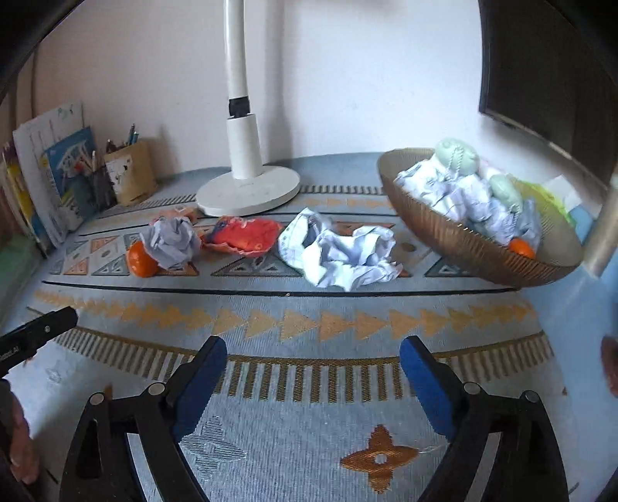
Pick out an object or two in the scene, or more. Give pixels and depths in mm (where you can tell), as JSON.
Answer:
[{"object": "flattened red wrapper", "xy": [243, 235], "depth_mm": 216}, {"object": "large crumpled white sheet", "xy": [339, 251], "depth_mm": 175}, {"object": "white lamp", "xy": [247, 185], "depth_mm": 324}, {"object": "balled-up paper", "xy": [170, 239], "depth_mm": 188}, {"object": "dark monitor", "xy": [549, 69]}, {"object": "ribbed brown bowl", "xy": [463, 239], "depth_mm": 145}]

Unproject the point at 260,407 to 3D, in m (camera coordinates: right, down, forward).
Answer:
(-0.031, 0.083, 0.126)

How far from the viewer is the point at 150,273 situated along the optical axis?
0.203 meters

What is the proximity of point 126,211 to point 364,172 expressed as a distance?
0.449 meters

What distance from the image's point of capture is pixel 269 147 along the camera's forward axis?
0.383 meters

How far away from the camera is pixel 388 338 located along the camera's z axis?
16.0cm

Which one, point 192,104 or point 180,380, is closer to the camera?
point 180,380

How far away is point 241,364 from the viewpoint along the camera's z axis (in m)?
0.148

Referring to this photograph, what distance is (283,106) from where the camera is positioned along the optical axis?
1.081ft

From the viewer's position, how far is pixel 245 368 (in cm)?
14.6

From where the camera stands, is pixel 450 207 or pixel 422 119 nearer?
pixel 450 207

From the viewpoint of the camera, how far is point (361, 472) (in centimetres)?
9.5

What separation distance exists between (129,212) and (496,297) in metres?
0.557

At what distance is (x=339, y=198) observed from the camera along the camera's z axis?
316 mm

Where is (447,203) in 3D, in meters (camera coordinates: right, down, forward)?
(0.111, -0.055, 0.165)

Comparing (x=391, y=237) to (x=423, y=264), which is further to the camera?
(x=423, y=264)

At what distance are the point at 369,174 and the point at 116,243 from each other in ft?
1.390

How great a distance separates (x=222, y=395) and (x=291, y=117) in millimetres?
405
